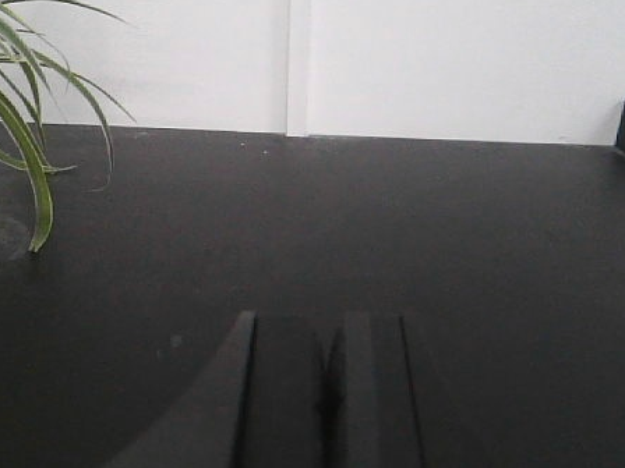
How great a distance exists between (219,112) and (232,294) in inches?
16.57

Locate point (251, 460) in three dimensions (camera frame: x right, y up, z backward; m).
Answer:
(-0.007, -0.027, -0.085)

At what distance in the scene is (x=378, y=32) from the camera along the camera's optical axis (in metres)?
0.839

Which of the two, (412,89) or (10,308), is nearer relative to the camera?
(10,308)

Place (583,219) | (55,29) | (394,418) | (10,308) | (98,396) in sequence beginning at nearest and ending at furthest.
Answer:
1. (394,418)
2. (98,396)
3. (10,308)
4. (583,219)
5. (55,29)

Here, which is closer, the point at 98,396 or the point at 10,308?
the point at 98,396

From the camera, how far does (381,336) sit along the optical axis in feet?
0.350

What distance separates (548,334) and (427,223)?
0.633 feet

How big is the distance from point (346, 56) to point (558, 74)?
27.3 centimetres

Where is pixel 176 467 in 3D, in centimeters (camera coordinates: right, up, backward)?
(-1.5, -2.5, -7.8)

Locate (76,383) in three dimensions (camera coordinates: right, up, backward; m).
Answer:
(-0.134, -0.085, -0.407)

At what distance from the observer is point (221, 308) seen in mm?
488

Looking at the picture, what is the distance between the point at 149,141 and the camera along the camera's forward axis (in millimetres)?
824

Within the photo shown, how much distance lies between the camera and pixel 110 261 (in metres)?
0.545

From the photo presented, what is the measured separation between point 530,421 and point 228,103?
23.34 inches

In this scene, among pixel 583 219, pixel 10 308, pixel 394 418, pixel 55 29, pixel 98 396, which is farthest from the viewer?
pixel 55 29

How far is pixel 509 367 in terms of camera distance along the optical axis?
43.7 centimetres

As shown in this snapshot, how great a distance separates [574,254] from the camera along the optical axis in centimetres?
59.1

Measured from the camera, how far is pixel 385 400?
93 mm

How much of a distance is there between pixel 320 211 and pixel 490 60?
0.356 metres

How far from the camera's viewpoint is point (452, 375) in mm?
427

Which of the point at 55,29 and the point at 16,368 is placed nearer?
the point at 16,368

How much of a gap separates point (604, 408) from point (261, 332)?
350 millimetres
